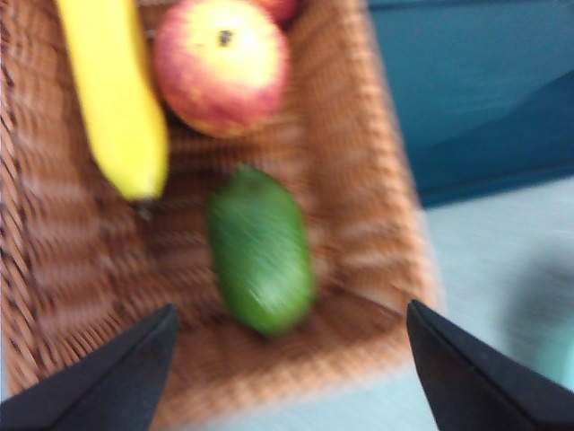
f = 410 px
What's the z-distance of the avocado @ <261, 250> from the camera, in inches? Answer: 7.8
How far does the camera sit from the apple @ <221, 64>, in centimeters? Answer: 19.8
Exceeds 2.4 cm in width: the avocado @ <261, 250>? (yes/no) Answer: Yes.
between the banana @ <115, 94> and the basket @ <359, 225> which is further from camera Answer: basket
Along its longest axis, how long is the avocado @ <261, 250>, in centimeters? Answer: 8.9
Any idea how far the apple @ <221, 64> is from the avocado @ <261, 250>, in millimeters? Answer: 93
